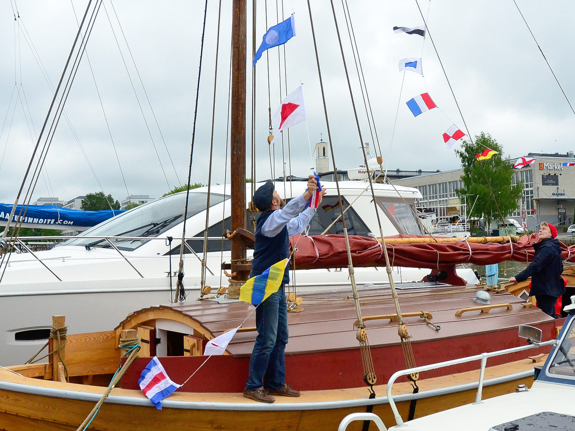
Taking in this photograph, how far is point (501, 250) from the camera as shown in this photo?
7566 millimetres

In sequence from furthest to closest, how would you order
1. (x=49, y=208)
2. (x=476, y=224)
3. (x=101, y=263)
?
(x=476, y=224) > (x=49, y=208) > (x=101, y=263)

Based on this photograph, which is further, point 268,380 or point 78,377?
point 78,377

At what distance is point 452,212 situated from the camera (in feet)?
99.0

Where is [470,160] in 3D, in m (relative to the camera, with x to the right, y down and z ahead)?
(14.62, -4.37, 45.30)

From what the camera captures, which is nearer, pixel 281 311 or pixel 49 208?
pixel 281 311

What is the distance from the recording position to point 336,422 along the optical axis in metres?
4.31

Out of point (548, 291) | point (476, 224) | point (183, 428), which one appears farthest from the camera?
point (476, 224)

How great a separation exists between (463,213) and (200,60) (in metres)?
43.6

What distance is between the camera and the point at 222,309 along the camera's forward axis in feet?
17.3

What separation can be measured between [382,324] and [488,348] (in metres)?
1.10

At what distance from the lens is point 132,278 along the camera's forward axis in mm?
8344

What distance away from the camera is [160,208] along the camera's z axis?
32.7 ft

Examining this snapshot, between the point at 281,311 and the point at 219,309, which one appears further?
the point at 219,309

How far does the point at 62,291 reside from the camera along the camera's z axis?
7.72m

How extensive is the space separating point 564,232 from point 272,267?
55.0 meters

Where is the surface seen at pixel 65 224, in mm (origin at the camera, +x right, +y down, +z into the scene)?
(-4363, 170, 10980)

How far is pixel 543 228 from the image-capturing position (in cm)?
675

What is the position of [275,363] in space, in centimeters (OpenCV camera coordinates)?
(-10, 115, 435)

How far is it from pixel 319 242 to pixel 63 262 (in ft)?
14.6

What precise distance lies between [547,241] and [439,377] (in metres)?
2.56

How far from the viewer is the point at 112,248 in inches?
362

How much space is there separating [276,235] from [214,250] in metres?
5.07
